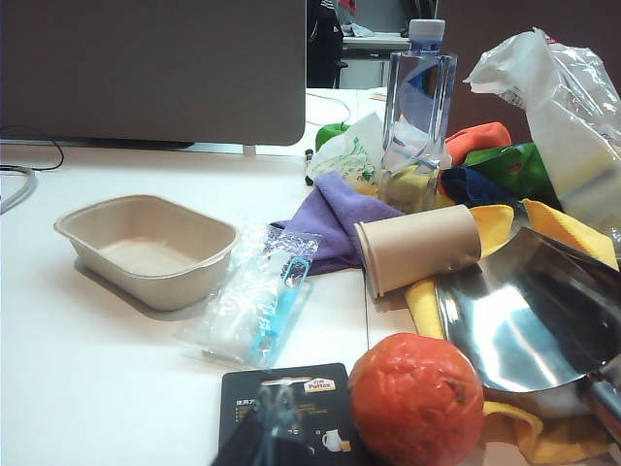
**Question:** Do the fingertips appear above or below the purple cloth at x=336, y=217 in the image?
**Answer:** below

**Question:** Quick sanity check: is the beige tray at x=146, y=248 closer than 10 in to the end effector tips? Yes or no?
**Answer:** no

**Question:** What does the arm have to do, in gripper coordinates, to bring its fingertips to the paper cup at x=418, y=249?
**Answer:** 3.3 in right; 3.5 in down; 9.7 in forward

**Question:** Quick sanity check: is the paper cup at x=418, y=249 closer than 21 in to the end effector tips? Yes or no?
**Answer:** yes

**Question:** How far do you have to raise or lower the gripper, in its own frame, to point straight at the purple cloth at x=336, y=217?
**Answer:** 4.1 in down

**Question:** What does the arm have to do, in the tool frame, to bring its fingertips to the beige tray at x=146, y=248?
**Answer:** 7.5 in left; 5.4 in down; 12.9 in forward

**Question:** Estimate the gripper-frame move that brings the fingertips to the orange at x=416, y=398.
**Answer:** 2.3 in right; 3.4 in down; 3.3 in forward

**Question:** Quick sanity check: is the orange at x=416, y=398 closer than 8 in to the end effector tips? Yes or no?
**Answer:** yes

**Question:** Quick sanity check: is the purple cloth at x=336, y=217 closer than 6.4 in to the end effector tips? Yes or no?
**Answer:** no

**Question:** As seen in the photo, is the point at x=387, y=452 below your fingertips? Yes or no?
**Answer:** yes

